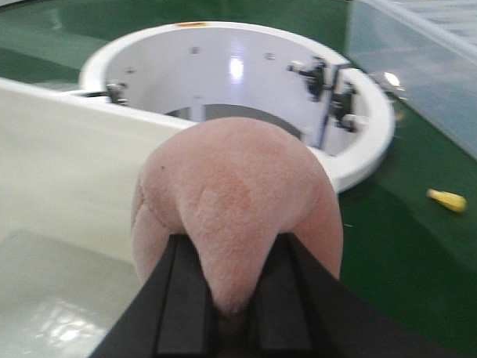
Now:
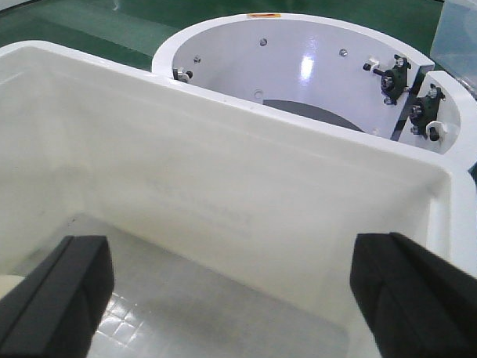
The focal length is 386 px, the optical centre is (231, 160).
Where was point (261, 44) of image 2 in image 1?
[192, 52]
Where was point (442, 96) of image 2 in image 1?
[354, 92]
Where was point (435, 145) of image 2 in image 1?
[354, 136]
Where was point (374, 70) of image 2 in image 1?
[298, 71]
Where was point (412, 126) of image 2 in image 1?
[334, 120]
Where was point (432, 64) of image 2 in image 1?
[347, 63]
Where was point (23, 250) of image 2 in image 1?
out of view
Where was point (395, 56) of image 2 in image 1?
[314, 58]
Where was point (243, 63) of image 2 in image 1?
[178, 71]
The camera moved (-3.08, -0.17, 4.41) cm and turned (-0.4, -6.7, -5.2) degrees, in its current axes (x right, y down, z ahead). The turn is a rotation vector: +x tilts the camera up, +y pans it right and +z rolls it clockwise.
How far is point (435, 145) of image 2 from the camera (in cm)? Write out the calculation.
Same point in image 1: (354, 136)
Lens distortion: small
Corrected for the turn = (354, 136) rotated by (0.4, 6.7, 5.2) degrees = (408, 146)
Parallax in x = 408 - 435 = -27 px
Pixels from centre = 408 - 231 = 177 px
Depth = (focal length * move right - pixels from centre * move ahead) / parallax = (386 * (-3.08) - 177 * 4.41) / (-27) = (-1188.88 - 780.57) / (-27) = -1969.45 / (-27) = 72.9 cm
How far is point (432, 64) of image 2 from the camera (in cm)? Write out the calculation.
Same point in image 1: (347, 63)
Lens distortion: small
Corrected for the turn = (347, 63) rotated by (0.4, 6.7, 5.2) degrees = (407, 69)
Parallax in x = 407 - 432 = -25 px
Pixels from centre = 407 - 231 = 176 px
Depth = (focal length * move right - pixels from centre * move ahead) / parallax = (386 * (-3.08) - 176 * 4.41) / (-25) = (-1188.88 - 776.16) / (-25) = -1965.04 / (-25) = 78.6 cm
